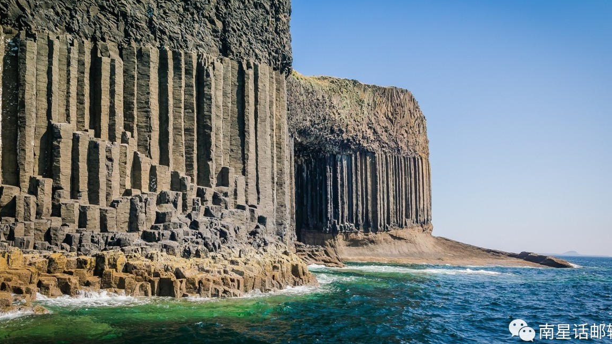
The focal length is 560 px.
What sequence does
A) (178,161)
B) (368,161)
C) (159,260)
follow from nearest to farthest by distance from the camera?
(159,260)
(178,161)
(368,161)

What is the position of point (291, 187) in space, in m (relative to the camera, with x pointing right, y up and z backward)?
(-1.37, -1.53, -54.56)

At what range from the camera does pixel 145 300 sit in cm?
2335

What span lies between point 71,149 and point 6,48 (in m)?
5.82

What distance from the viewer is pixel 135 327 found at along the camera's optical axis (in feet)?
59.1

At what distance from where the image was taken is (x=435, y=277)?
44449mm

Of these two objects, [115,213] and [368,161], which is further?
[368,161]

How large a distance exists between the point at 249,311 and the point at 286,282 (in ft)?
28.5

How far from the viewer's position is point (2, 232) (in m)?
24.3

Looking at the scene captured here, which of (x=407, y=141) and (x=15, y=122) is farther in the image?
(x=407, y=141)

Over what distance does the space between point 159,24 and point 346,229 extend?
36228 mm

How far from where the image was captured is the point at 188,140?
33.7 metres

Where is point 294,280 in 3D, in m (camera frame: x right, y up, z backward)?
(-0.68, -6.15, -31.84)

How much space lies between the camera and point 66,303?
2158cm

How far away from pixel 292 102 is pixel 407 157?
23.1 m

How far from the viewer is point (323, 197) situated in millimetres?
62606

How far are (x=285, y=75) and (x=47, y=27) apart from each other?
17.5 meters

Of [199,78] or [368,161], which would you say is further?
[368,161]

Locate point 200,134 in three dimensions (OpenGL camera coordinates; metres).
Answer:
(-6.47, 2.30, -34.26)

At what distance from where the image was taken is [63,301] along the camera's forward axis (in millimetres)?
21934

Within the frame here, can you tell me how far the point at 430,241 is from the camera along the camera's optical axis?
73119 millimetres

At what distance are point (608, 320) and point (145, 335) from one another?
64.0 ft

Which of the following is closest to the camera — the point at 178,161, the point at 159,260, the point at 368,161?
the point at 159,260
